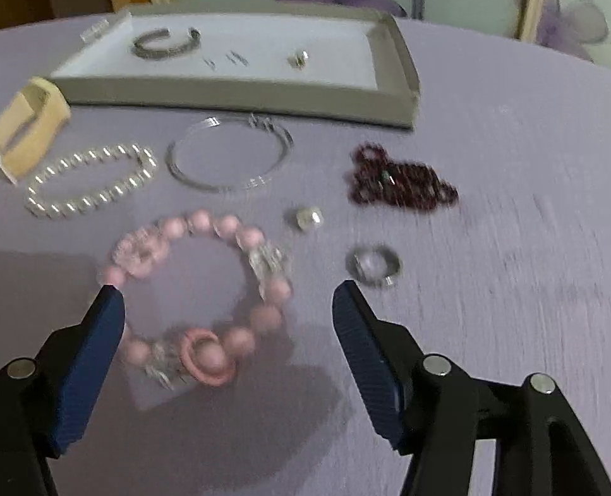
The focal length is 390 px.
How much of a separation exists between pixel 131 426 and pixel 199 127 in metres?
0.183

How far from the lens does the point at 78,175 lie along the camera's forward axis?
7.77 inches

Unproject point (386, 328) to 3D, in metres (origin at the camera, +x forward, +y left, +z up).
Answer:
(0.096, -0.021, -0.021)

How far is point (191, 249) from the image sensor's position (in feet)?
0.566

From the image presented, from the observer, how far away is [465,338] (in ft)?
0.503

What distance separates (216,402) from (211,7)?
0.387 metres

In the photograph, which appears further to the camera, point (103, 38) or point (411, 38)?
point (411, 38)

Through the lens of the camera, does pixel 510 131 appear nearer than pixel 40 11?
Yes

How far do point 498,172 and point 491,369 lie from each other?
134 millimetres

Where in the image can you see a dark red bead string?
(404, 178)

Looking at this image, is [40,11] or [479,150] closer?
[479,150]

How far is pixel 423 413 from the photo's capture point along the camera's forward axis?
74mm

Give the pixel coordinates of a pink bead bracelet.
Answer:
[205, 285]

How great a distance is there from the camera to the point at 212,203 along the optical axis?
0.193m

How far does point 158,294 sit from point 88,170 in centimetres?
10.3

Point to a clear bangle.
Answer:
[227, 156]

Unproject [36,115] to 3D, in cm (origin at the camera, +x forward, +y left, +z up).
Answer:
(23.1, 20.2, 9.6)

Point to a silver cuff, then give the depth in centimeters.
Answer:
(167, 42), 32.6 centimeters

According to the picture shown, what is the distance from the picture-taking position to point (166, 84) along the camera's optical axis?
22.9 centimetres

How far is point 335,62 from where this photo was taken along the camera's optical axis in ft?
1.002

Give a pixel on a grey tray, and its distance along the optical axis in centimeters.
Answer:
[395,58], 30.1 centimeters

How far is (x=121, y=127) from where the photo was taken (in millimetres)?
231

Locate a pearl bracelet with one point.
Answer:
[91, 181]
